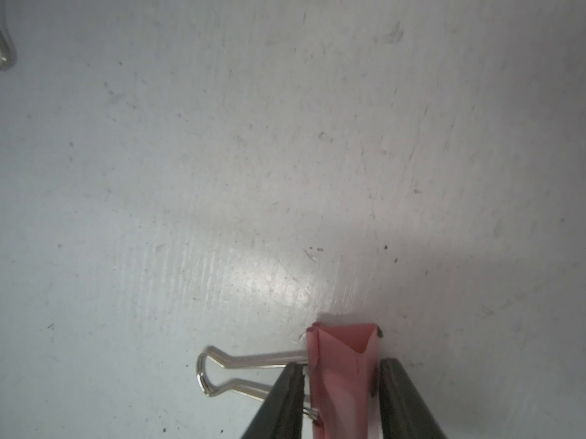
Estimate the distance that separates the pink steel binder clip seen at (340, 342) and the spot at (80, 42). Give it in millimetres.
The distance of the pink steel binder clip seen at (340, 342) from the spot at (80, 42) is about 148 millimetres.

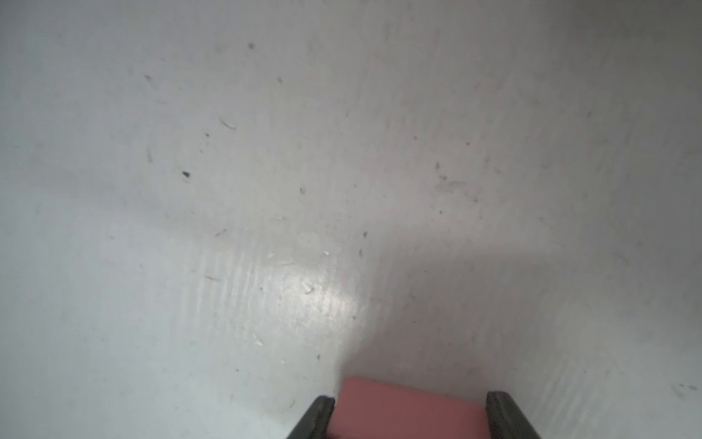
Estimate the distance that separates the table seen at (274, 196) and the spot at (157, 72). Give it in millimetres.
The distance of the table seen at (274, 196) from the spot at (157, 72) is about 49 millimetres.

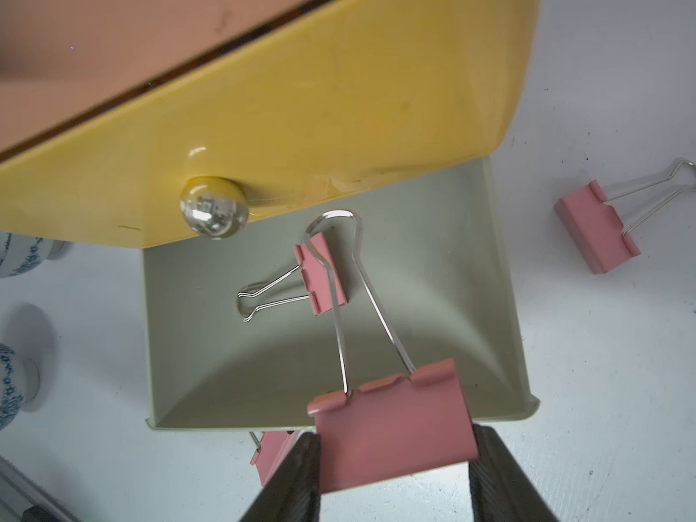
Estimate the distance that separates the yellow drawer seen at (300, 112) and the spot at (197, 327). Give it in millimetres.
The distance of the yellow drawer seen at (300, 112) from the spot at (197, 327) is about 179 millimetres.

